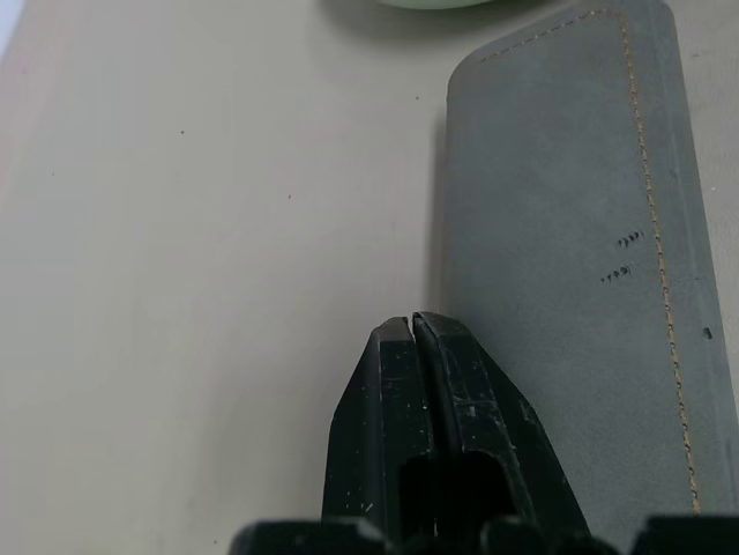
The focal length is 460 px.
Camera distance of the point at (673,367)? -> 8.0 cm
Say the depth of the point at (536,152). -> 11.0 cm
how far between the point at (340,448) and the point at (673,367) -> 6.1 cm
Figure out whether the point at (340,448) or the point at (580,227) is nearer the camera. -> the point at (340,448)
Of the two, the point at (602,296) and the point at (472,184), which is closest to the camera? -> the point at (602,296)
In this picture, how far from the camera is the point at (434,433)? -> 6.8 cm
